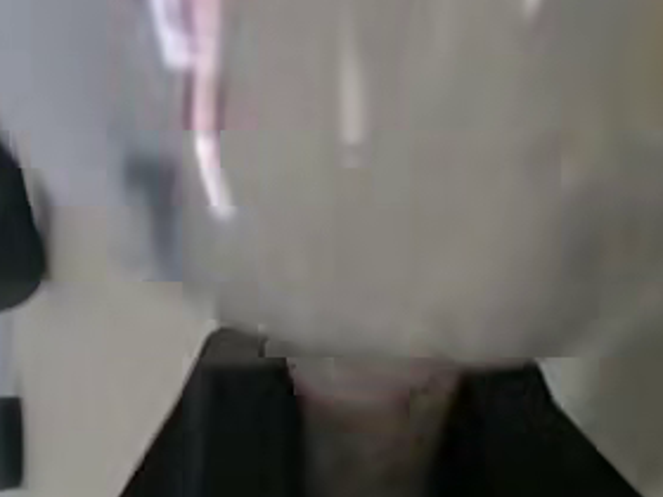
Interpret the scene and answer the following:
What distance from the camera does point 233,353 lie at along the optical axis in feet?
0.229

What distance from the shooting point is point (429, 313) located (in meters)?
0.061

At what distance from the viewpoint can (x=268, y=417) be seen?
6.6 centimetres

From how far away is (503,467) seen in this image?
6.7 centimetres

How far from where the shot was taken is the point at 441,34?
2.29 inches

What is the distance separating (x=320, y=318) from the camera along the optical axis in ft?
0.200

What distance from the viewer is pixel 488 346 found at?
0.206 feet

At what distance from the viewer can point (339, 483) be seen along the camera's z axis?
74 mm

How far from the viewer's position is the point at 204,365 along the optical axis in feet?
0.232
